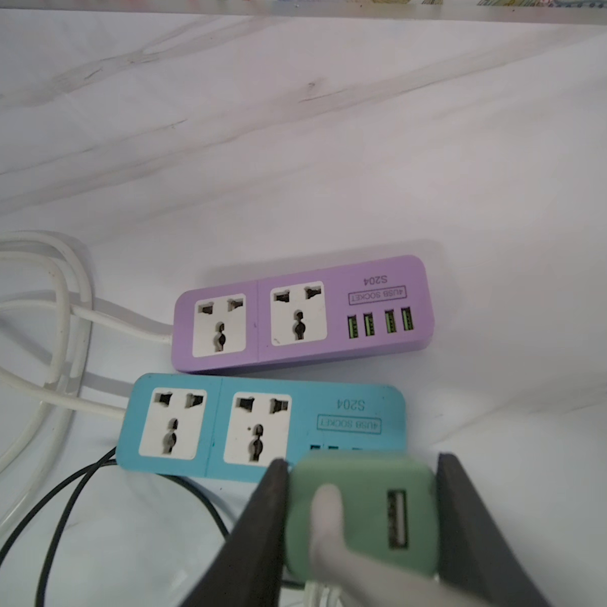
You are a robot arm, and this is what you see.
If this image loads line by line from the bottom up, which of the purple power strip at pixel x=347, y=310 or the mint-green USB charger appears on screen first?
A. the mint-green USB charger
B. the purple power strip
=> A
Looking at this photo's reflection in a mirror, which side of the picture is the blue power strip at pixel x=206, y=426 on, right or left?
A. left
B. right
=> B
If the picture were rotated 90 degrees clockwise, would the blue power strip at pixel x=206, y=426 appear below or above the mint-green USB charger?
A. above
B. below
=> A
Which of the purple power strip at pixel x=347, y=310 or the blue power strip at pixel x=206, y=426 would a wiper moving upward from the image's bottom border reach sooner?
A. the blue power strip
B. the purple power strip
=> A
